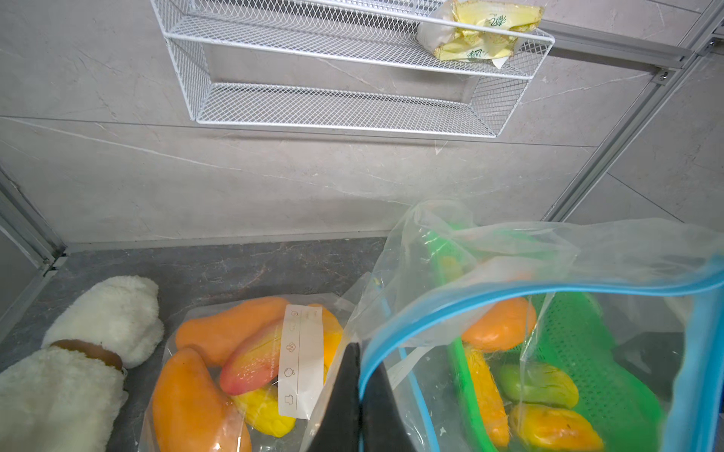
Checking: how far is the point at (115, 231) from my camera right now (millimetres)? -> About 507 mm
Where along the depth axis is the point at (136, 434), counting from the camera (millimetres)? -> About 309 mm
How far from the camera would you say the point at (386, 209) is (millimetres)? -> About 606 mm
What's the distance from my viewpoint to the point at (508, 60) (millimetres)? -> About 350 mm
